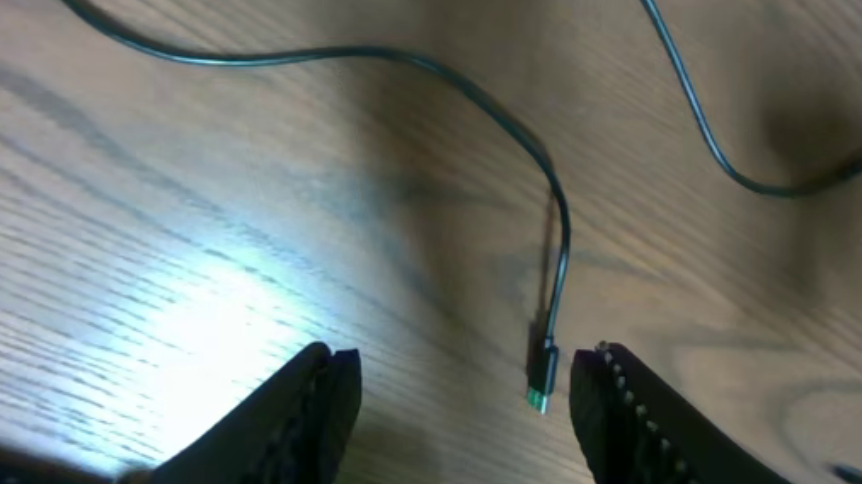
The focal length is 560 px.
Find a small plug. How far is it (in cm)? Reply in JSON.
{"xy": [544, 357], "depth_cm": 31.2}
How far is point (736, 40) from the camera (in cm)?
34.6
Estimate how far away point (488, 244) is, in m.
0.305
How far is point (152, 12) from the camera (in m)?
0.261
